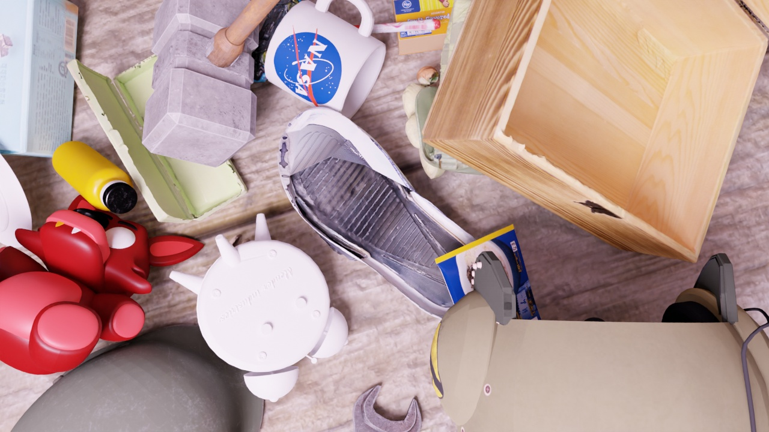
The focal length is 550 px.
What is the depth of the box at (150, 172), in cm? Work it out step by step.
Edges: (76, 60), (175, 222)
Physical span ≈ 19.9 cm
Apparent span = √((175 - 76)² + (222 - 60)²) = 190 px
Depth = focal length · physical span / apparent span = 550 · 19.9 / 190 = 57.6 cm
